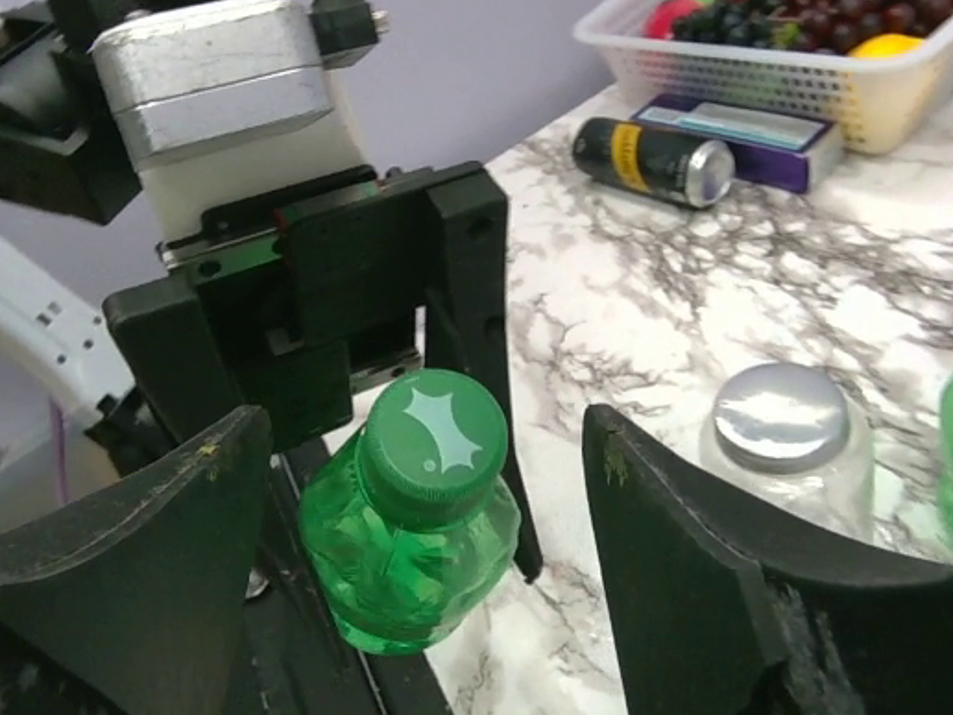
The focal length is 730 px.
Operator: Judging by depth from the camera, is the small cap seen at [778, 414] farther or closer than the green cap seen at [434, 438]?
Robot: farther
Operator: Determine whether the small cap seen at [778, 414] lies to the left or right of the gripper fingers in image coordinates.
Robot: right
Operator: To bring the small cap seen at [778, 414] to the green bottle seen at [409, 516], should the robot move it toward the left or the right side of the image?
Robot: left
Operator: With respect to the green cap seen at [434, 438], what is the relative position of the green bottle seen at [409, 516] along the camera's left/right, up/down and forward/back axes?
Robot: 0.5 cm left; 1.6 cm down; 0.3 cm forward
